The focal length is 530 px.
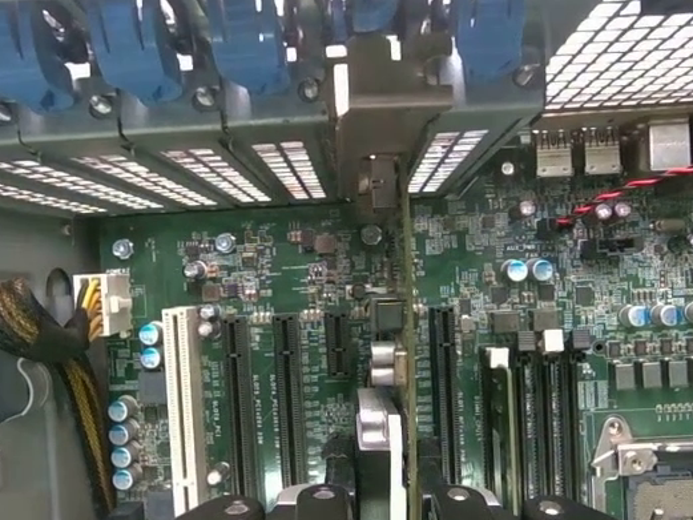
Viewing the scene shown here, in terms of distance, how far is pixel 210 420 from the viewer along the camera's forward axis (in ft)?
0.689

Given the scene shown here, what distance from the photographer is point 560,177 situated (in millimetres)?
207

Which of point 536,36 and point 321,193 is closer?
point 536,36

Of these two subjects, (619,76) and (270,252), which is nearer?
(619,76)

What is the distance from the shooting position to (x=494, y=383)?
193mm

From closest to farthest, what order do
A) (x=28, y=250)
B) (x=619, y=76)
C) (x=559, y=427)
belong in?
(x=619, y=76) < (x=28, y=250) < (x=559, y=427)

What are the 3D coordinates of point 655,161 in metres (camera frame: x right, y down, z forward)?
(0.107, -0.034, 0.181)

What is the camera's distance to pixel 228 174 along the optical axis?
0.487 feet

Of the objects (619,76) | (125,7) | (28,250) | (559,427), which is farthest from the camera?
(559,427)

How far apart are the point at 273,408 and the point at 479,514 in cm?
12.4

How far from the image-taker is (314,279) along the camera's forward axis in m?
0.212

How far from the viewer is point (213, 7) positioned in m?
0.089

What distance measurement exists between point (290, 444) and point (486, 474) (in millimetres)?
79

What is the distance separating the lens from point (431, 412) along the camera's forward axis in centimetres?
20.6

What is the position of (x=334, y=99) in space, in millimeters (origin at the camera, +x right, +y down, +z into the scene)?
(-2, -31, 104)

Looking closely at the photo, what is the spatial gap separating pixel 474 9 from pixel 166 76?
5.4cm

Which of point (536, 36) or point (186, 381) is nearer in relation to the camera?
point (536, 36)

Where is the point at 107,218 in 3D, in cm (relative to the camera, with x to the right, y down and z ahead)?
(-9.8, -1.7, 21.5)

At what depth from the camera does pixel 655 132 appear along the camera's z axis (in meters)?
0.181

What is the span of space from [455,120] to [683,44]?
0.222 ft

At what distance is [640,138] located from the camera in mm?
187

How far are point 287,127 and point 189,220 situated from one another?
0.395 ft

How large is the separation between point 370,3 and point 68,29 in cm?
5.6
